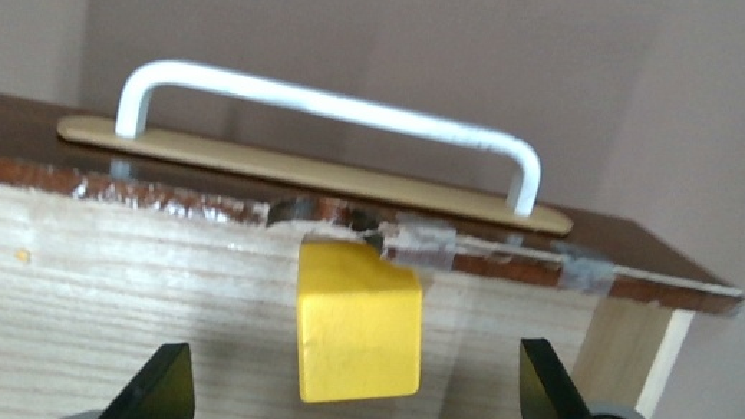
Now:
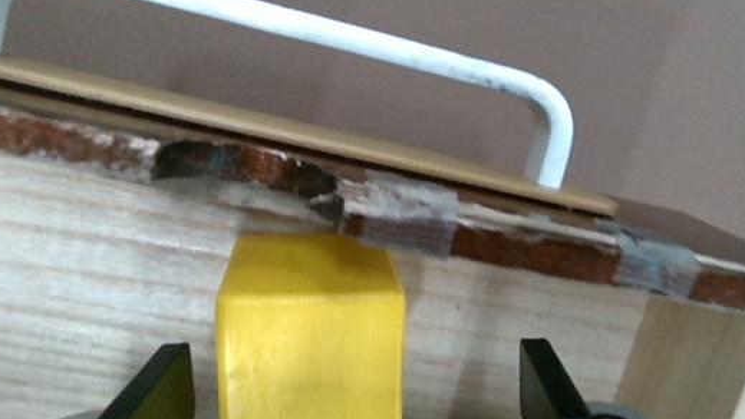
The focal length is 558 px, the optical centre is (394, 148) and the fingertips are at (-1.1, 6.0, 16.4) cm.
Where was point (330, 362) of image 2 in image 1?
[372, 335]
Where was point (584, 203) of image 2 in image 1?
[547, 226]
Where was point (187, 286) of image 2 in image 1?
[264, 279]
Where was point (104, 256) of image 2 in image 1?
[205, 258]
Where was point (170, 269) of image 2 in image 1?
[251, 267]
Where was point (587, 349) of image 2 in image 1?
[558, 322]
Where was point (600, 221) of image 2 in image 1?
[555, 242]
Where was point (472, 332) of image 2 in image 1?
[470, 309]
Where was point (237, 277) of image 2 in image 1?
[308, 278]
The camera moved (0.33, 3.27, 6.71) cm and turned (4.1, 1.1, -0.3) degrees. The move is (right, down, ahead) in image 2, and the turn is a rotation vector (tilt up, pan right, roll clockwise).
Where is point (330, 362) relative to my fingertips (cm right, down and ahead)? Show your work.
Match in image 1: (372, 335)
Lens distortion: small
Without the rotation = (372, 335) rotated by (-4.1, -1.1, 0.3) degrees = (359, 381)
Parallax in x = 359 - 330 = 29 px
Pixels from centre = 359 - 394 = -35 px
Depth = (focal length * move right - pixels from centre * move ahead) / parallax = (558 * 0.33 - (-35) * 6.71) / 29 = (184.14 - (-234.85)) / 29 = 418.99 / 29 = 14.4 cm
Right of the camera = (x - centre x) * depth / focal length = (330 - 394) * 14.4 / 558 = -1.7 cm
Down from the camera = (y - centre y) * depth / focal length = (362 - 148) * 14.4 / 558 = 5.5 cm
Offset = (right, down, depth) - fingertips = (-1.7, 5.5, 14.4) - (-1.1, 6.0, 16.4) = (-0.6, -0.5, -2.0) cm
Between the fingers? yes
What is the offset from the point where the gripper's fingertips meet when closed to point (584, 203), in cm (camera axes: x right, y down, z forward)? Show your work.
Match in image 1: (547, 226)
Lens distortion: small
Without the rotation = (547, 226) rotated by (-4.1, -1.1, 0.3) degrees = (537, 267)
Parallax in y = 267 - 203 = 64 px
Pixels from centre = 267 - 148 = 119 px
Depth = (focal length * move down - pixels from centre * move ahead) / parallax = (558 * 3.27 - 119 * 6.71) / 64 = (1824.66 - 798.49) / 64 = 1026.17 / 64 = 16.0 cm
Right of the camera = (x - centre x) * depth / focal length = (584 - 394) * 16.0 / 558 = 5.4 cm
Down from the camera = (y - centre y) * depth / focal length = (203 - 148) * 16.0 / 558 = 1.6 cm
Offset = (right, down, depth) - fingertips = (5.4, 1.6, 16.0) - (-1.1, 6.0, 16.4) = (6.5, -4.4, -0.4) cm
Between the fingers? no
